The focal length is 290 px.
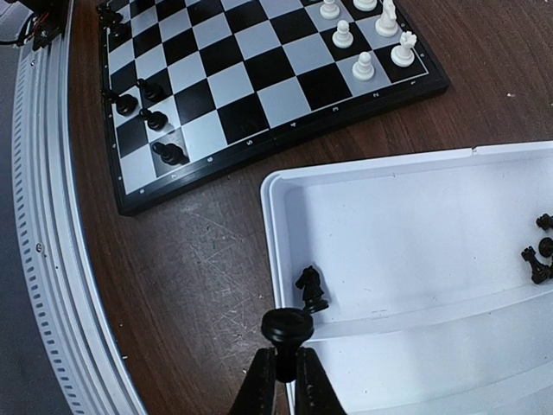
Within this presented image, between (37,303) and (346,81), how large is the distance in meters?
0.391

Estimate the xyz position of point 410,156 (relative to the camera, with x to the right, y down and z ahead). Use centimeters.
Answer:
(7.6, -2.9, 15.9)

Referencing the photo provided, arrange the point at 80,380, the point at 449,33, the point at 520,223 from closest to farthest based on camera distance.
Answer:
the point at 520,223 → the point at 449,33 → the point at 80,380

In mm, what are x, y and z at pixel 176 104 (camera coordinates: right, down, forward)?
(-84, -82, 217)

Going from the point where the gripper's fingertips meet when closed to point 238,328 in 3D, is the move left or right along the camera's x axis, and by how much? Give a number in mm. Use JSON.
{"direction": "left", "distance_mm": 34}

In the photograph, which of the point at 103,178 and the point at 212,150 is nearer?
the point at 212,150

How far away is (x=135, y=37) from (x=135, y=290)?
0.795 feet

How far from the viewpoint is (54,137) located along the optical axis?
26.3cm

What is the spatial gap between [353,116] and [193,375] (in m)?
0.241

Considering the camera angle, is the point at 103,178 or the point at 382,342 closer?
the point at 382,342

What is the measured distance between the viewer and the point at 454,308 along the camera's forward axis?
0.175 metres

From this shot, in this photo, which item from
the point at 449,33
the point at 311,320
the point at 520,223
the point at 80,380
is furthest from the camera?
the point at 80,380

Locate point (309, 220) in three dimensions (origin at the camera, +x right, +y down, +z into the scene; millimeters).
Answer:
(20, 11, 204)

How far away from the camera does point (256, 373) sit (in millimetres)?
74

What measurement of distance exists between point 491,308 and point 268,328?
185 mm

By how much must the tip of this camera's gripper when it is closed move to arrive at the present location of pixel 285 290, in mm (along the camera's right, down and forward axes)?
(1, -4, 80)

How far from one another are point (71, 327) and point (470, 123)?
16.51 inches

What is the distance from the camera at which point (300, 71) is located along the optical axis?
0.661 feet

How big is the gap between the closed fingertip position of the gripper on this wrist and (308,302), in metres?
0.096

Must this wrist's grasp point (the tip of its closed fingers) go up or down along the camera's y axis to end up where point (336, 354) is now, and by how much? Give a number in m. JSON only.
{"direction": "down", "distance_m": 0.053}

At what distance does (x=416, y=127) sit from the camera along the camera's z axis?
20.0 cm

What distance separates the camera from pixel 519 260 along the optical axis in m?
0.172

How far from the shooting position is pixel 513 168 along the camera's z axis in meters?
0.180

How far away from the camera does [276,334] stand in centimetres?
7.7

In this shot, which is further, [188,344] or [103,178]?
[103,178]

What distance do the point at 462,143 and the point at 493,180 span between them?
0.037 metres

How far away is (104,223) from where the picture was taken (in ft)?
0.782
